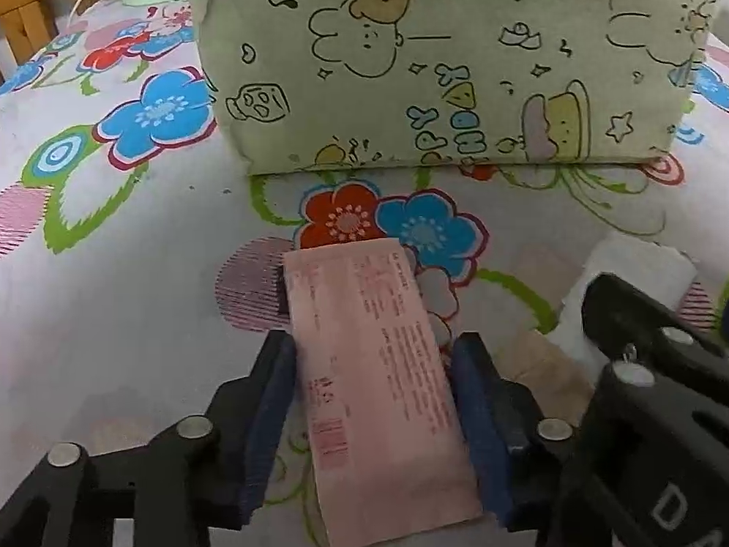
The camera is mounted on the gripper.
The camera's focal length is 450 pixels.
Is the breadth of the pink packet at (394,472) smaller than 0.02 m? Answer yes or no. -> No.
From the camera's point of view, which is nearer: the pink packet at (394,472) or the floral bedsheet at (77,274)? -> The pink packet.
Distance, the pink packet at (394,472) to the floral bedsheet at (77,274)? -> 14.0 cm.
